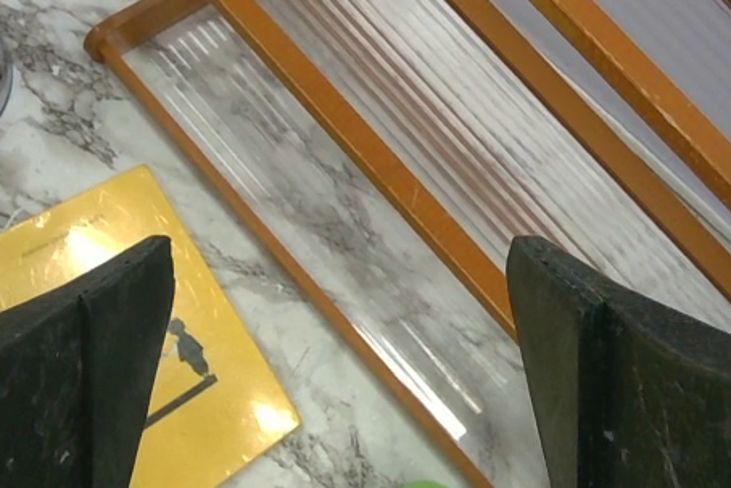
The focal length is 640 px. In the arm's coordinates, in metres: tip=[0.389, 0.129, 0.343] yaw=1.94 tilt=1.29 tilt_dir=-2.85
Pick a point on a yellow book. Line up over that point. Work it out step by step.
Yellow book: at (223, 408)
Where the gripper would land: (235, 372)
Gap right in the picture ≈ -0.008 m
Gap up in the picture ≈ -0.023 m
Picture right, in the arm's axes = (cos(yaw), sin(yaw)) = (cos(1.94), sin(1.94)) = (-0.361, 0.933)
Picture up, in the arm's axes = (-sin(yaw), cos(yaw)) = (-0.933, -0.361)
Move = gap right · picture right + gap up · picture up = -0.008 · (-0.361, 0.933) + (-0.023) · (-0.933, -0.361) = (0.024, 0.001) m
Goal = tip + move = (0.389, 0.129) + (0.024, 0.001) = (0.413, 0.130) m
Distance to move = √(0.024² + 0.001²) = 0.024 m
Lined up to begin with (within 0.02 m)? 0.024 ≥ 0.02, so no
